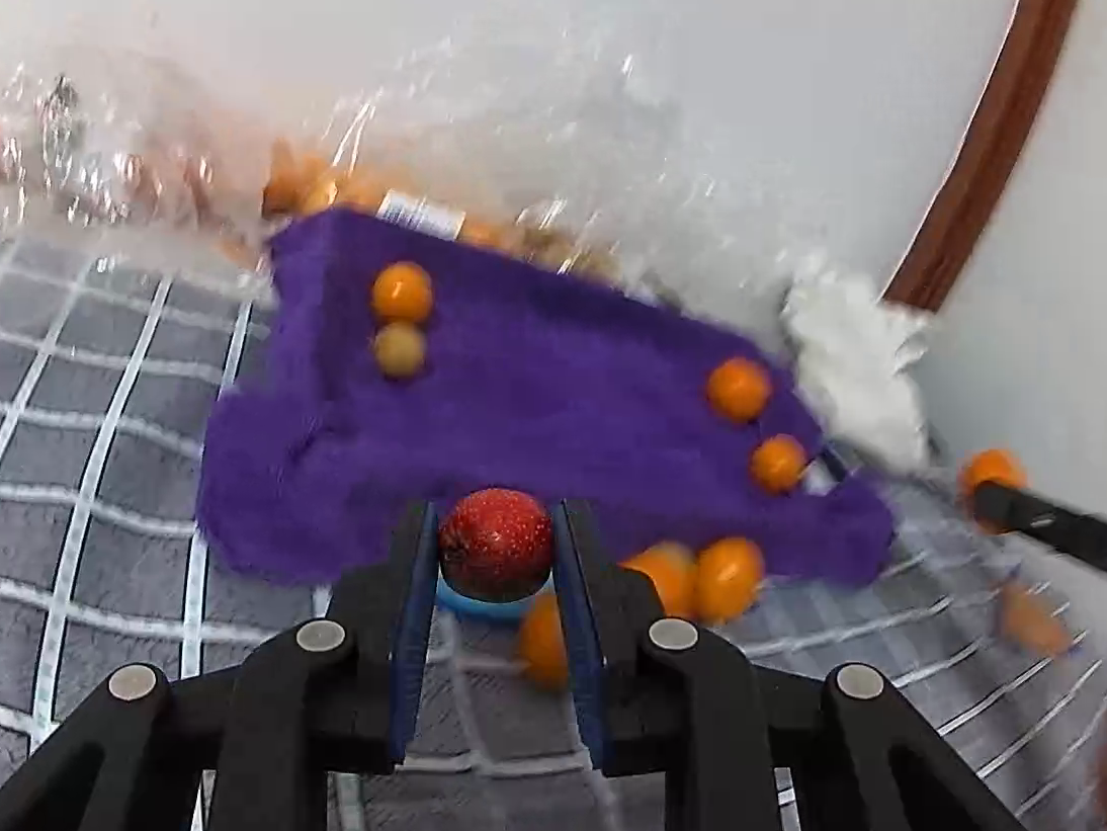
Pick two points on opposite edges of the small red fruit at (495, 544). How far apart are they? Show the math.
Real size ≈ 2.2 cm
Opposite edges: (495, 489), (495, 601)
Size in the image = 601 - 489 = 112 px
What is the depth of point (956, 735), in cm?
21.6
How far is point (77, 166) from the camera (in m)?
0.260
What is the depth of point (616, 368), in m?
0.400
